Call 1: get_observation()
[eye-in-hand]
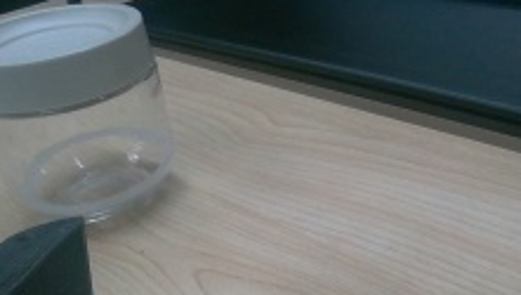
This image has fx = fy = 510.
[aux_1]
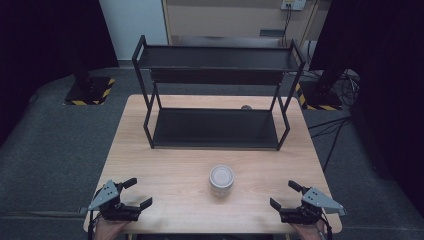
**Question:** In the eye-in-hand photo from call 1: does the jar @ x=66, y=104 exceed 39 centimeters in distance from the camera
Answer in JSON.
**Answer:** {"result": false}

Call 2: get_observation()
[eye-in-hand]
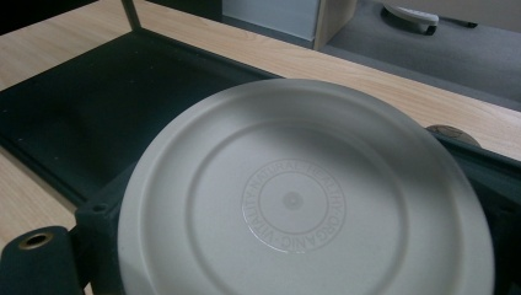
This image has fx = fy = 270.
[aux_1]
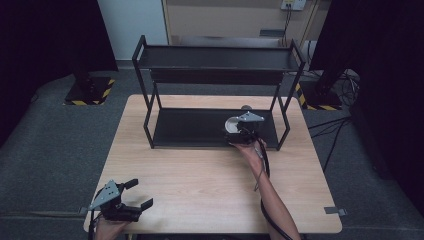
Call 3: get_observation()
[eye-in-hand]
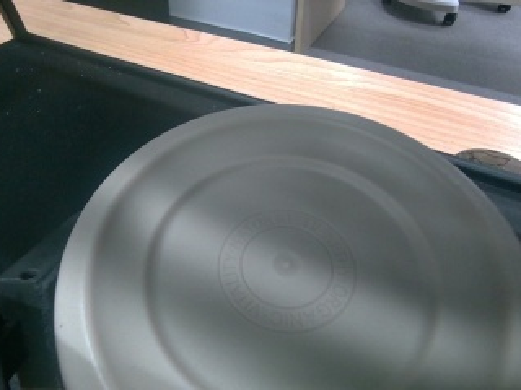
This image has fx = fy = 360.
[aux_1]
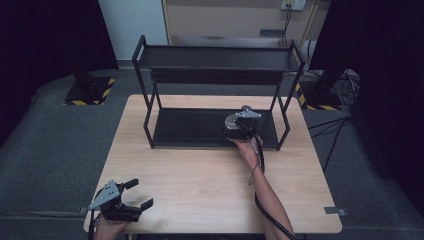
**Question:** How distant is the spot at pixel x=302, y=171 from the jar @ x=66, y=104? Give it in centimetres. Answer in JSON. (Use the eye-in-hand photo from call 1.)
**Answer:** {"result_cm": 11.9}

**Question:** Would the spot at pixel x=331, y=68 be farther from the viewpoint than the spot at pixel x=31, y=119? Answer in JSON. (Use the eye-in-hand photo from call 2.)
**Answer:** {"result": true}

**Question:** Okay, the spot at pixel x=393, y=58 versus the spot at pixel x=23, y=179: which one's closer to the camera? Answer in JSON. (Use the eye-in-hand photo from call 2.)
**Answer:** {"result": "spot at pixel x=23, y=179"}

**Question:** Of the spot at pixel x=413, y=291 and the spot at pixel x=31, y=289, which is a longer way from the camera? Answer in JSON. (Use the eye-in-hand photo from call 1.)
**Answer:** {"result": "spot at pixel x=413, y=291"}

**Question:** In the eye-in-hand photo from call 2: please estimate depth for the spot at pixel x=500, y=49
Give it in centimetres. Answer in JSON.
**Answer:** {"result_cm": 154.7}

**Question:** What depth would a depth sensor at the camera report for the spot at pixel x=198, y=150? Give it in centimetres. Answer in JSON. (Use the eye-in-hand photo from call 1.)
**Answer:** {"result_cm": 29.6}

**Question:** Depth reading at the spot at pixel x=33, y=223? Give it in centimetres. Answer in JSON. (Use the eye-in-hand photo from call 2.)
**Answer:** {"result_cm": 18.4}

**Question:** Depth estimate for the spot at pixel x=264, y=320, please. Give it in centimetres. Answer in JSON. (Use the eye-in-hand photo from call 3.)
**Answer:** {"result_cm": 6.3}

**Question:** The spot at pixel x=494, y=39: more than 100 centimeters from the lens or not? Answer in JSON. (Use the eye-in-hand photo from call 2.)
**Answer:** {"result": true}

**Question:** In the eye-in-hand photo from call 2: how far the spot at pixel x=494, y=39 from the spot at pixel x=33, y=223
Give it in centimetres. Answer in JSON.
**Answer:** {"result_cm": 225.6}

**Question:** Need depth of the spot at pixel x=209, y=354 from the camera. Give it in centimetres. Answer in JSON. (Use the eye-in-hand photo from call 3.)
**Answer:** {"result_cm": 5.9}

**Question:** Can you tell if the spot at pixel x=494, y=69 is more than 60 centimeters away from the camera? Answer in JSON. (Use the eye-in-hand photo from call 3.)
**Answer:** {"result": true}

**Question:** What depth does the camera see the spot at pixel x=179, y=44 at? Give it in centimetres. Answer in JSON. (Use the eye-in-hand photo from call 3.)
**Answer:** {"result_cm": 31.9}

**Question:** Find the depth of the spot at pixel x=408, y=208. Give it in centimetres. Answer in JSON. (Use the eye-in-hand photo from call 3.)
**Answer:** {"result_cm": 7.4}

